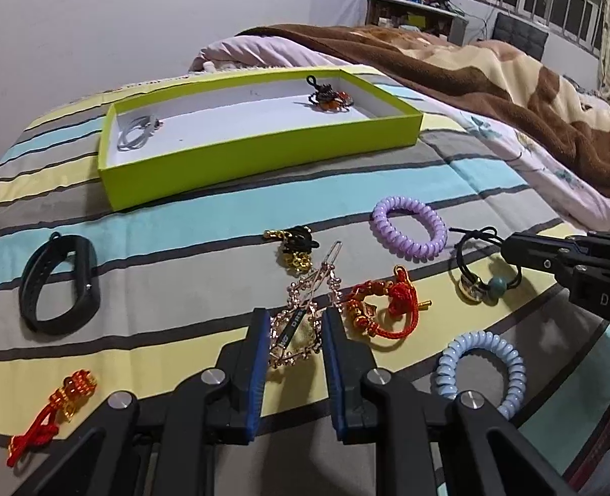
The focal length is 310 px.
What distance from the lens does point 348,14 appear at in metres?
1.779

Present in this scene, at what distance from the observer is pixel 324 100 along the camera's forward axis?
31.1 centimetres

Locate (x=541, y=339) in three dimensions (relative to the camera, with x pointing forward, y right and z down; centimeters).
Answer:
(14.4, 14.6, 5.8)

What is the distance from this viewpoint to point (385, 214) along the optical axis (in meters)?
0.200

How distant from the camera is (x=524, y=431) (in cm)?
10.6

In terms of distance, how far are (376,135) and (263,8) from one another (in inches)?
62.23

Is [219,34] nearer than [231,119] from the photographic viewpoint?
No

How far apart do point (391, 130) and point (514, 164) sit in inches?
13.76

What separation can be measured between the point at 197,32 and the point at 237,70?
3.517 ft

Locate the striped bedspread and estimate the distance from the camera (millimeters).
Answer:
(208,213), 195 millimeters

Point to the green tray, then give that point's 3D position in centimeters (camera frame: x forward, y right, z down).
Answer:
[259,152], at (21.0, -3.2, -6.7)

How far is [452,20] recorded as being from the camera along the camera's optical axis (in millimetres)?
1594

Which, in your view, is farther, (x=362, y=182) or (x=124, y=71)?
(x=124, y=71)

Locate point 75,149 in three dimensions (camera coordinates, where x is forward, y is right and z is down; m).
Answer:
(0.247, -0.239, -0.101)

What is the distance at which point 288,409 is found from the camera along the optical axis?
4.65 inches

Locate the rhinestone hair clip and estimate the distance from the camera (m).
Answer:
(307, 311), 0.133 m

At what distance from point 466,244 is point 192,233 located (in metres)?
0.183

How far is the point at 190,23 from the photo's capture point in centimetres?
105.5

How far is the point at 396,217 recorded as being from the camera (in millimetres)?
209

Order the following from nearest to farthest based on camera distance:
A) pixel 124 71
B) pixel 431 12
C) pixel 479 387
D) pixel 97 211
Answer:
pixel 479 387 → pixel 97 211 → pixel 124 71 → pixel 431 12
